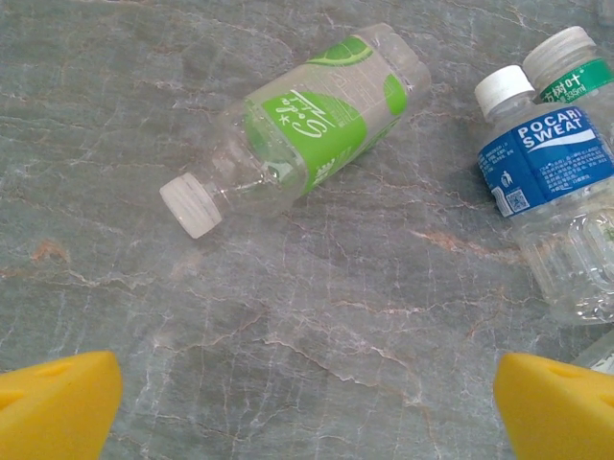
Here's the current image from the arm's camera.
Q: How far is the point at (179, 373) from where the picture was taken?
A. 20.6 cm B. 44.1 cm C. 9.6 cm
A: A
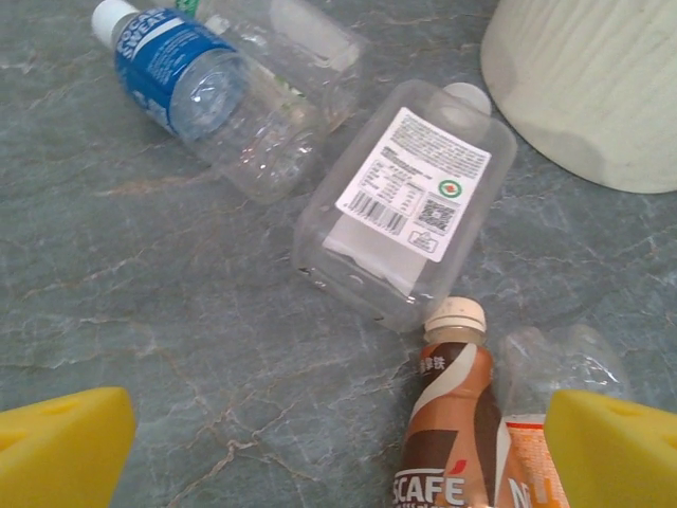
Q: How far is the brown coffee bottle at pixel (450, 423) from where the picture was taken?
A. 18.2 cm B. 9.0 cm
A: A
